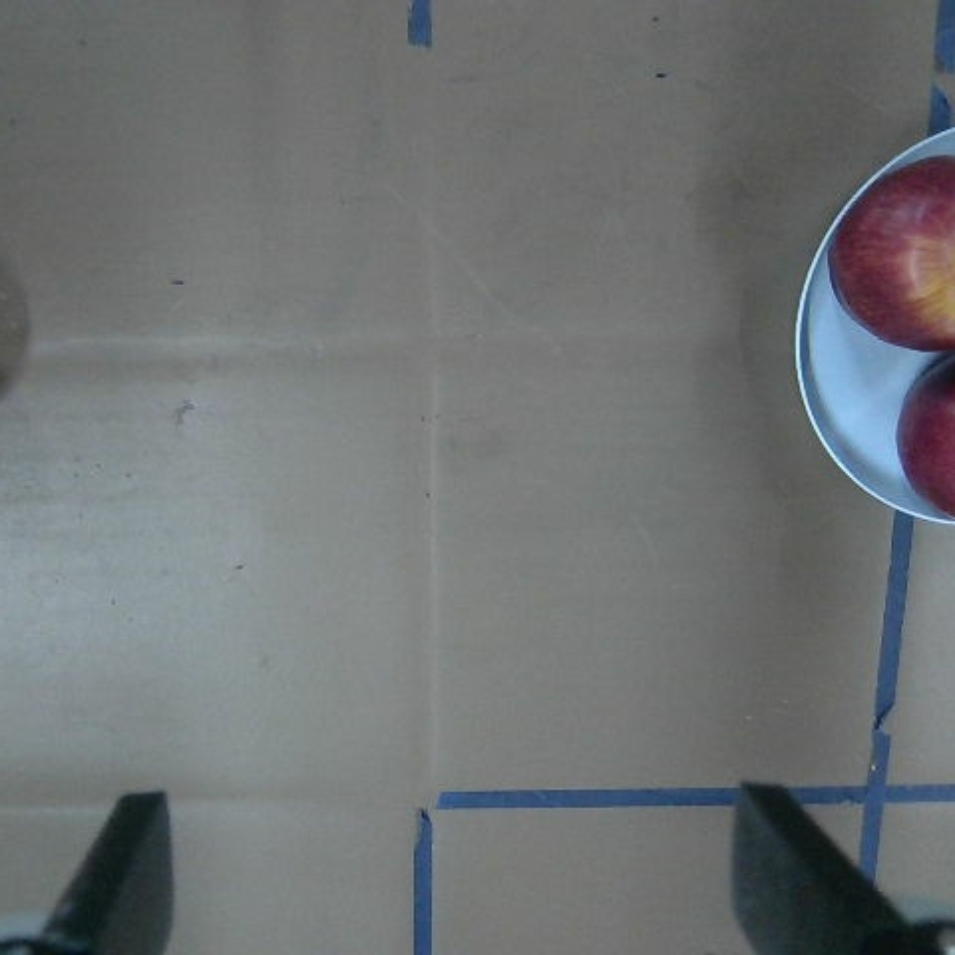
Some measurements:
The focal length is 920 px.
<question>How far must the arm move sideways so the gripper is aligned with the plate seen at (x=858, y=377)? Roughly is fine. Don't use digits.</question>
<answer>right twenty-one centimetres</answer>
<question>How deep is the plate seen at (x=858, y=377) relative to the fingertips, in the gripper's pointing direction? Roughly is fine. Don't use digits.</question>
<answer>twenty-nine centimetres</answer>
